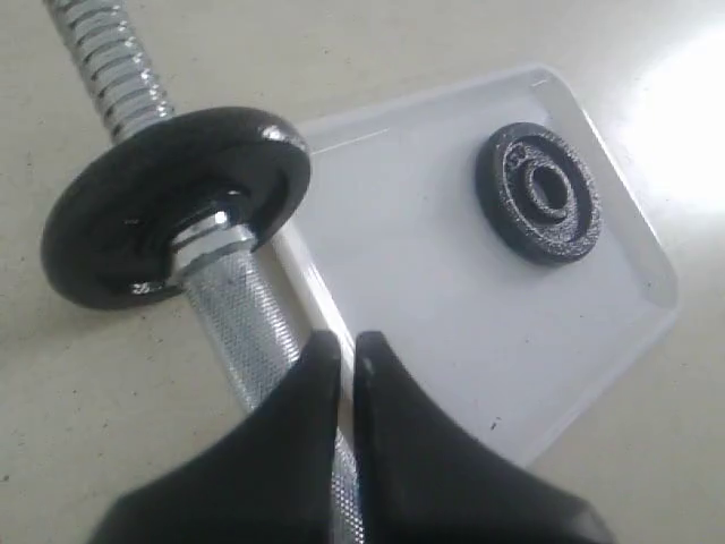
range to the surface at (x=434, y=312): 11 inches
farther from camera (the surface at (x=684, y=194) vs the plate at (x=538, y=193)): The surface at (x=684, y=194)
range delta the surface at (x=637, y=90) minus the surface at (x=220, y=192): 11 inches
